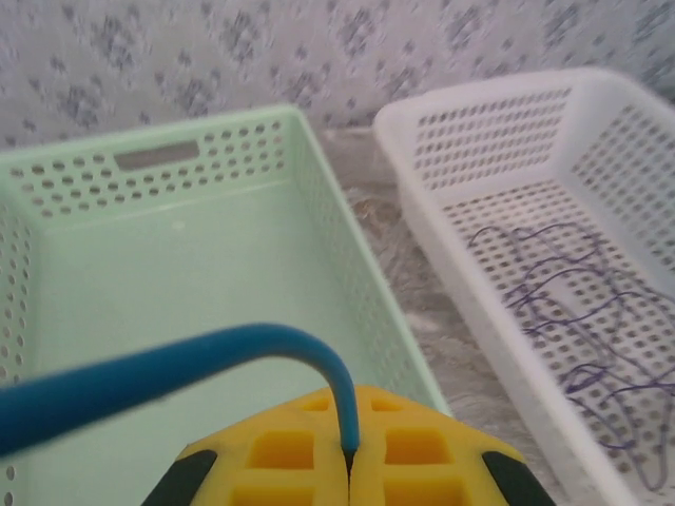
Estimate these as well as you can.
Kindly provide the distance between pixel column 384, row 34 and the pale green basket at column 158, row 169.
My estimate is 26.3 cm.
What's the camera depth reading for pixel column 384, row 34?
Close to 42.5 cm.
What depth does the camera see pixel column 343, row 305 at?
Estimated at 34.0 cm.
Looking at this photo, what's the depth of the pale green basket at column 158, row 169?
Estimated at 36.0 cm.
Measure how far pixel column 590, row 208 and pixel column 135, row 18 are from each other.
I'd say 47.1 cm.
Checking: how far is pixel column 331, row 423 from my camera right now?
About 7.2 cm from the camera.
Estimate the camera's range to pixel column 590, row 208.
About 41.7 cm from the camera.
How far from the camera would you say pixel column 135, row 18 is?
I'd estimate 37.0 cm.
